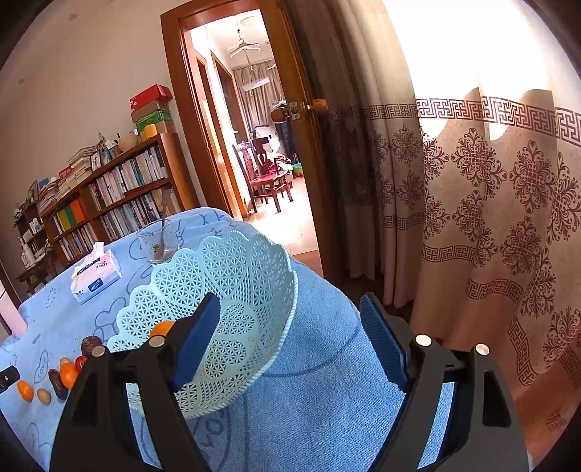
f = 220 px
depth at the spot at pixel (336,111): 83.4 centimetres
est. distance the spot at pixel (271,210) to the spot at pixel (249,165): 67.0 centimetres
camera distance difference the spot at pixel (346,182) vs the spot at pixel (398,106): 40.7 centimetres
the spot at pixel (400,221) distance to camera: 74.1 centimetres
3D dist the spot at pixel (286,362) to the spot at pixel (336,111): 95.2 centimetres
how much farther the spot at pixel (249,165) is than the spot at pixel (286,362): 265.2 centimetres
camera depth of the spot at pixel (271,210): 285.0 centimetres
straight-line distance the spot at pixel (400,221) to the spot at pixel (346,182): 32.7 centimetres
